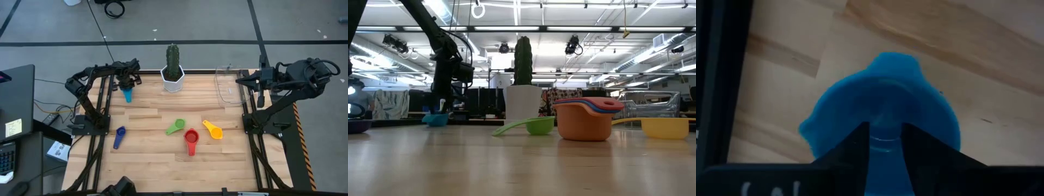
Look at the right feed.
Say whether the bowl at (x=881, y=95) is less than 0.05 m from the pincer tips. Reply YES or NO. YES.
